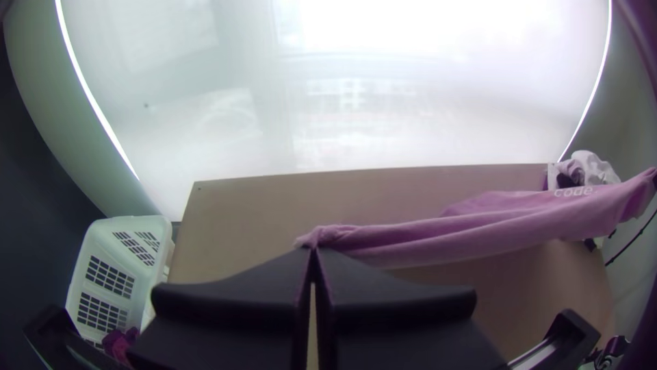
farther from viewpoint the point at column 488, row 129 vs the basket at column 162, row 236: the point at column 488, row 129
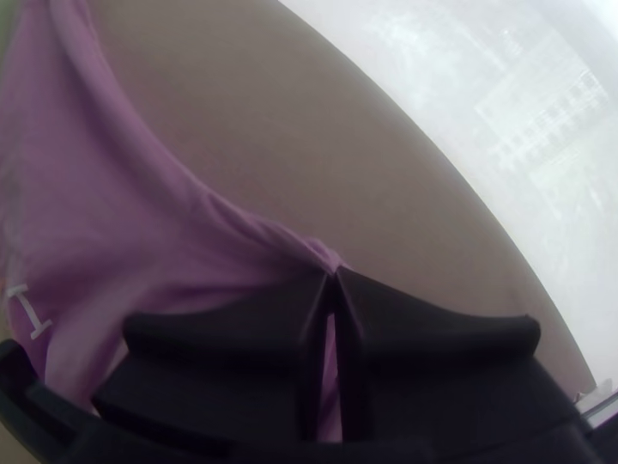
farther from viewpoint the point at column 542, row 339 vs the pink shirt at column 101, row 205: the point at column 542, row 339
